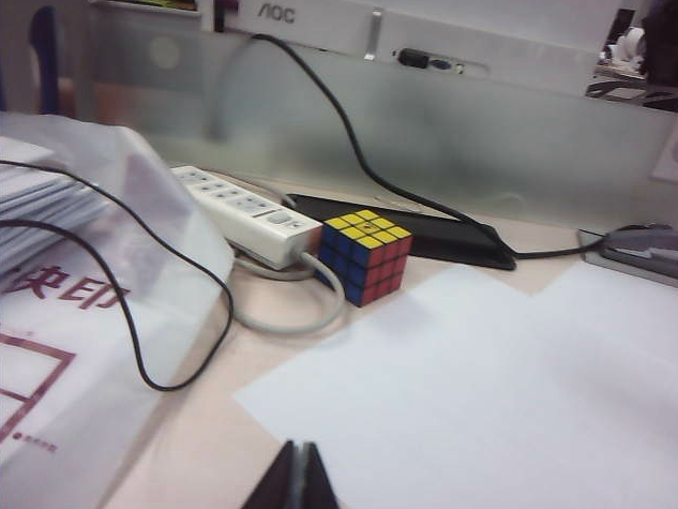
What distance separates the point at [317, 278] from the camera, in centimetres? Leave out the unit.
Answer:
43.6
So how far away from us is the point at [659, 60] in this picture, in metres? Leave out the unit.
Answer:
1.902
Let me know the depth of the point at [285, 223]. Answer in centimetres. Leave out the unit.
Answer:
42.7
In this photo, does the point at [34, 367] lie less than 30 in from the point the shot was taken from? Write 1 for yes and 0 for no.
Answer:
1
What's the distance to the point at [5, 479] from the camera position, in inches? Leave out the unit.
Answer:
8.4
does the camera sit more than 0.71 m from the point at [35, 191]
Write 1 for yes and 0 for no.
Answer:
0
